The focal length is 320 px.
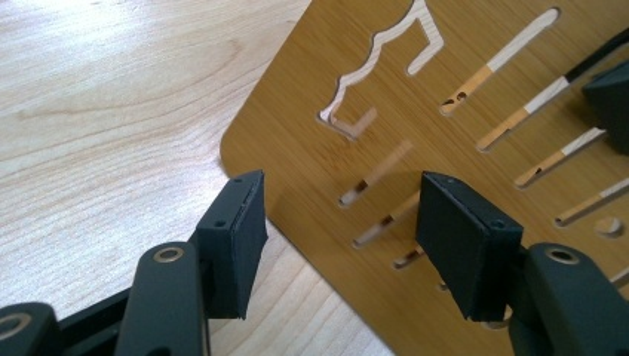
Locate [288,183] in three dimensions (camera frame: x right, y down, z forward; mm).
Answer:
(-8, 2, 110)

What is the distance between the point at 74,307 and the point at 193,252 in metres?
0.073

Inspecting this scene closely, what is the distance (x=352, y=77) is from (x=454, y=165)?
0.037 metres

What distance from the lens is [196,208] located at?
0.129 meters

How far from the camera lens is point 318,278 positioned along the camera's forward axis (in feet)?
0.438

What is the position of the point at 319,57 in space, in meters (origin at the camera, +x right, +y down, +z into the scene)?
(0.002, -0.035, 0.094)

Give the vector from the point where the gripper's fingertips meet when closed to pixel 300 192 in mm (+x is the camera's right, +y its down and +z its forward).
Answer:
(-15, -2, -4)

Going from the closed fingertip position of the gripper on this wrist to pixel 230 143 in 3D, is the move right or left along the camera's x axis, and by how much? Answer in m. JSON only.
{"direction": "left", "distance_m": 0.042}

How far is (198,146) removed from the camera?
0.140 metres

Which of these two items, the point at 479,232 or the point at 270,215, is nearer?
the point at 479,232

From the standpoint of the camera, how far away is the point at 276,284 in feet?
0.417

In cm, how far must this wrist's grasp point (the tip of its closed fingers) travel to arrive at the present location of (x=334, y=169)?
1.5

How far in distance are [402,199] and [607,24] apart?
6.0cm

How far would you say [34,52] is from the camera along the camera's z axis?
0.436ft

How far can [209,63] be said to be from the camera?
0.158m

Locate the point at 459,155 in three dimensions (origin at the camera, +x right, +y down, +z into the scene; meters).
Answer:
(0.040, -0.006, 0.087)

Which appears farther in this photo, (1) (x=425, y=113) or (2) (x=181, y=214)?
(2) (x=181, y=214)

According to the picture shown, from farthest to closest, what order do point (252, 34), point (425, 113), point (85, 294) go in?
point (252, 34) > point (85, 294) > point (425, 113)

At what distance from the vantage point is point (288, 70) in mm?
98

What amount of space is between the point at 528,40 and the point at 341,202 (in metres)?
0.064

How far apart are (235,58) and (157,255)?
0.413 feet

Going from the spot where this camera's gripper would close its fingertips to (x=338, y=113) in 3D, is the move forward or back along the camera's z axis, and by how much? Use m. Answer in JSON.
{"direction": "back", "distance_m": 0.017}

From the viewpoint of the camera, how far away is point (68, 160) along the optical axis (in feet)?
0.398

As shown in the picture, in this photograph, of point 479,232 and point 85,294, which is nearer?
point 479,232

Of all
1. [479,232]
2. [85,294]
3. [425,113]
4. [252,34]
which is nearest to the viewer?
[479,232]

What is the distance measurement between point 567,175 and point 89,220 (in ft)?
0.490

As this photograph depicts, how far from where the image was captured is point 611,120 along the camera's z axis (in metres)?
0.069
